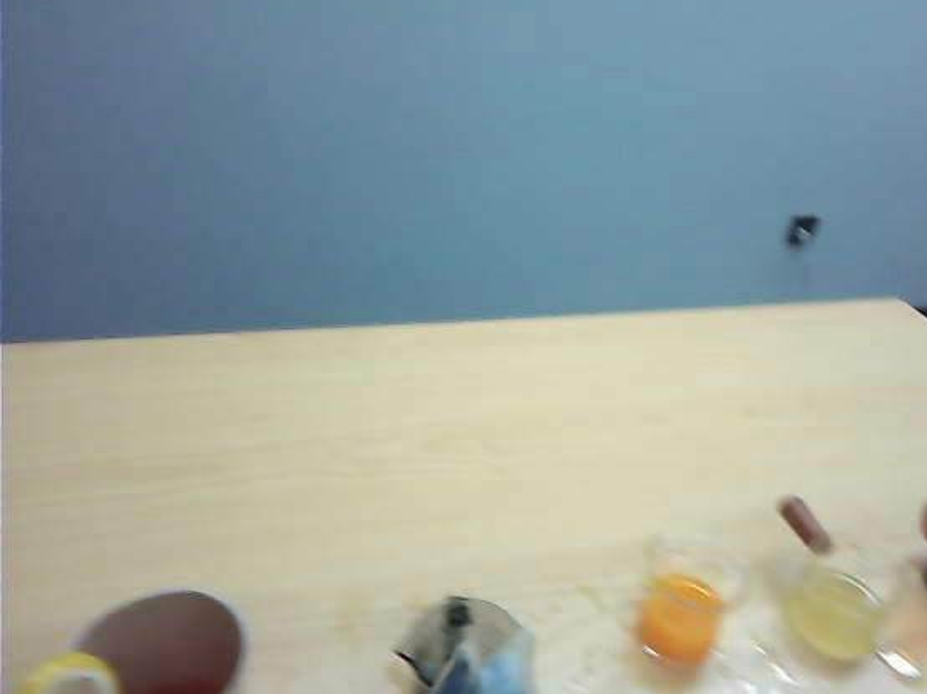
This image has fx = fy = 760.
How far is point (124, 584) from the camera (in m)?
0.463
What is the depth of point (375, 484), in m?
0.564
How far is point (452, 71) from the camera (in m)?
1.655
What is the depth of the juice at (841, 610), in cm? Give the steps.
Actual span ≈ 5.3 cm
Edges: (809, 643), (865, 587)
Span in pixels = √((865 − 809)² + (643 − 587)²) = 79 px
Distance from the camera = focal length × actual span / span in pixels = 760 × 5.3 / 79 = 51.0 cm
